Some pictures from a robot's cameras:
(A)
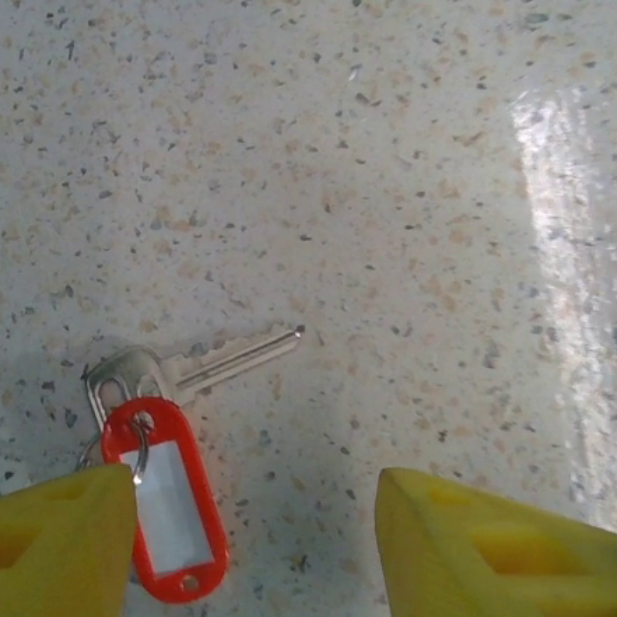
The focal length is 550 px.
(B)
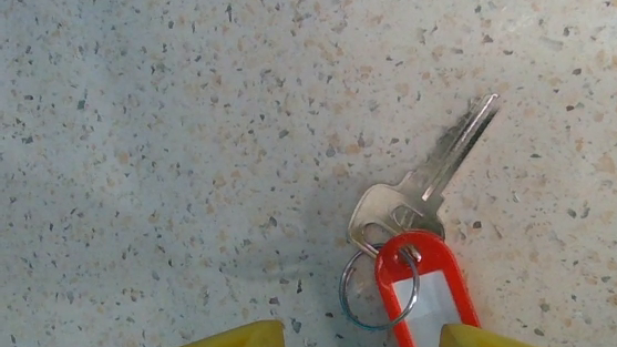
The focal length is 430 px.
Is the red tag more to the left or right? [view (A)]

left

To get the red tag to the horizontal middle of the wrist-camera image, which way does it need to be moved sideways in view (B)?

left

